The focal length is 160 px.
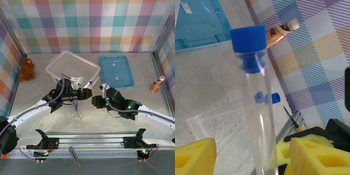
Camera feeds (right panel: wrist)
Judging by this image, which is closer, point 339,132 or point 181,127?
point 339,132

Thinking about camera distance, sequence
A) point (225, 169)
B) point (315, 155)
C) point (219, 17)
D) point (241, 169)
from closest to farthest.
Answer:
point (315, 155), point (225, 169), point (241, 169), point (219, 17)

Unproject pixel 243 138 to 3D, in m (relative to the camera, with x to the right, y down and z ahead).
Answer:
(-0.048, 0.127, 0.381)

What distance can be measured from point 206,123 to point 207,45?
0.595ft

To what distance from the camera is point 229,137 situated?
0.35m

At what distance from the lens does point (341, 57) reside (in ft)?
1.99

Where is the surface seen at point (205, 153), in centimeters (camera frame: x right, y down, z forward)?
(-2.7, 3.2, 7.3)

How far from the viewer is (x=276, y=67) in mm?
731

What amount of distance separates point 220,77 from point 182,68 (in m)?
0.10

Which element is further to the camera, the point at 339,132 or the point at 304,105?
the point at 304,105

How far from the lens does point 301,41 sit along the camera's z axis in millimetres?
651

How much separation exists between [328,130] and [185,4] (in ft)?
1.28

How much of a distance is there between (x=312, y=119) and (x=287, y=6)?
19.75 inches

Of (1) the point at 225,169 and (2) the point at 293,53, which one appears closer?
(1) the point at 225,169

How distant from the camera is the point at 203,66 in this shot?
0.34 metres

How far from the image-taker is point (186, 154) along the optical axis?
67 mm

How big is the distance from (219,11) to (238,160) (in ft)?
1.32

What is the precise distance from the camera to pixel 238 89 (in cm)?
42.3

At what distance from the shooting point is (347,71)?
119 millimetres

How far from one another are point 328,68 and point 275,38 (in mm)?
261

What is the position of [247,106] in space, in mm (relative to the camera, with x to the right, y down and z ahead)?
(-7, 9, 75)

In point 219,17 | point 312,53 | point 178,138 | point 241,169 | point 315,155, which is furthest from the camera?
point 312,53

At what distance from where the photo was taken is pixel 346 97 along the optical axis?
0.430ft
